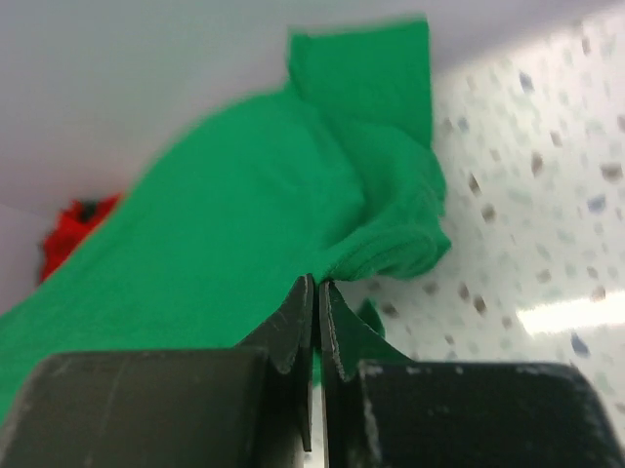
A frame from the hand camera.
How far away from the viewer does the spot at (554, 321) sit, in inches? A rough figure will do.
Its depth is about 16 in.
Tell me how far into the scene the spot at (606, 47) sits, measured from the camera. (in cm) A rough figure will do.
I'd estimate 45 cm.
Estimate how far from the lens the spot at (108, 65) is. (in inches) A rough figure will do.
I'd estimate 20 in.
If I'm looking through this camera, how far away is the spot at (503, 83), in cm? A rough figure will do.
50 cm or so.
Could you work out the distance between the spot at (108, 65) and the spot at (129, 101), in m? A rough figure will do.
My estimate is 0.07 m.
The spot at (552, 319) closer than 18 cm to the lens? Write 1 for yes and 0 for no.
0
